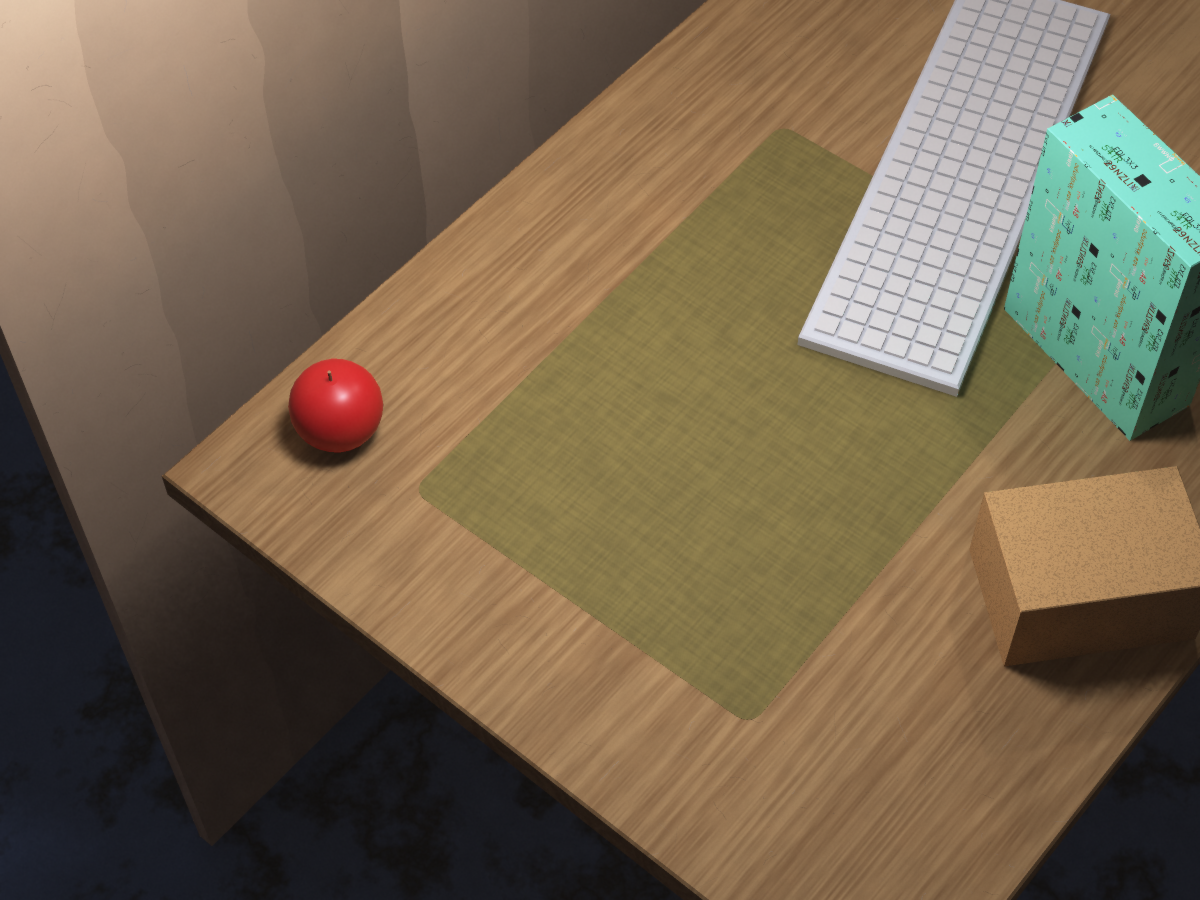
point (114, 407) observed depth = 5.7 feet
the box near (1089, 565) distance to camera = 4.7 feet
Distance (point (221, 41), the keyboard near (953, 191)) = 1.9 feet
the keyboard near (953, 191) depth estimate = 5.6 feet
